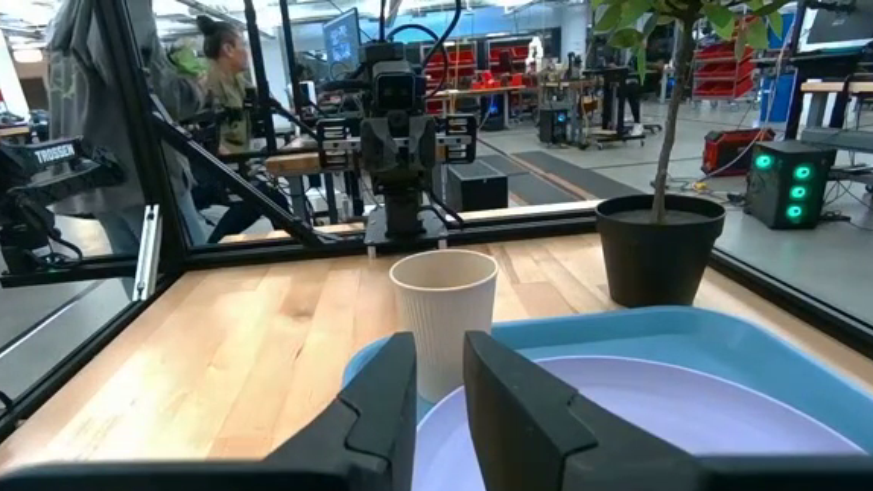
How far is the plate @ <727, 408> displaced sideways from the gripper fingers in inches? right by 9
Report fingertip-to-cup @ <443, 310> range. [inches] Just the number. 9
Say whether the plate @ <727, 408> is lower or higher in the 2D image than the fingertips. lower
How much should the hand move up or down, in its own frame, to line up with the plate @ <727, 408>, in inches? down by 6
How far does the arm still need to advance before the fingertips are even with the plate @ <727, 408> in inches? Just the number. 7
